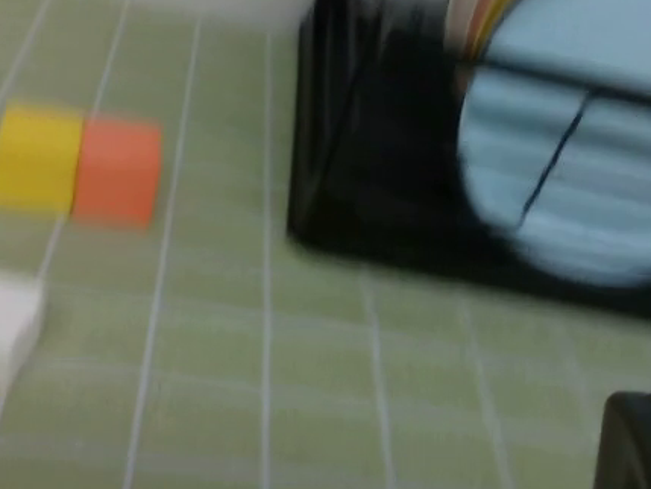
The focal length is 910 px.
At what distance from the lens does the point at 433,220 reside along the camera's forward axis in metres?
0.47

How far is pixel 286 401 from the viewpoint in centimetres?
38.7

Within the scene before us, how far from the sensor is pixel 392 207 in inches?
18.44

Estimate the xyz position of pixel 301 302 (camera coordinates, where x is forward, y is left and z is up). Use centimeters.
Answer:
(44.1, 1.2, -2.8)

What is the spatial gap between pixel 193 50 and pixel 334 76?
113 mm

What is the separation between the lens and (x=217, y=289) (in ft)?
1.43

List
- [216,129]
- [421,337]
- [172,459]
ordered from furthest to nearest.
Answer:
1. [216,129]
2. [421,337]
3. [172,459]

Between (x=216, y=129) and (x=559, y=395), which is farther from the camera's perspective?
(x=216, y=129)

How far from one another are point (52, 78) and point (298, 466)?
1.035ft

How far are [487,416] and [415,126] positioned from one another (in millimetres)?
235

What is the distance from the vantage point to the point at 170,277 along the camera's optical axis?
1.423ft

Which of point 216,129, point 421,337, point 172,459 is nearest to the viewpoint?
point 172,459

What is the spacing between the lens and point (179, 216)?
47.4 cm

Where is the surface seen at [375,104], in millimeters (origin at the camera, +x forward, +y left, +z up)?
(597, -33, 92)

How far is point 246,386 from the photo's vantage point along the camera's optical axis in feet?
1.27

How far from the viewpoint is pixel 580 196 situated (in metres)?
0.49

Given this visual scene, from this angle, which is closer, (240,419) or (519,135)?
(240,419)

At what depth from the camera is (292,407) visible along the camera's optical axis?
0.38m

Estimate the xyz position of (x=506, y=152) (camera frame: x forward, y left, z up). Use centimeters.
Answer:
(47.5, -9.4, 4.8)

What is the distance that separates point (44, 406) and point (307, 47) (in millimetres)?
372

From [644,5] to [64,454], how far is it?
340mm

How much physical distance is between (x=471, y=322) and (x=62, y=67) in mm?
302
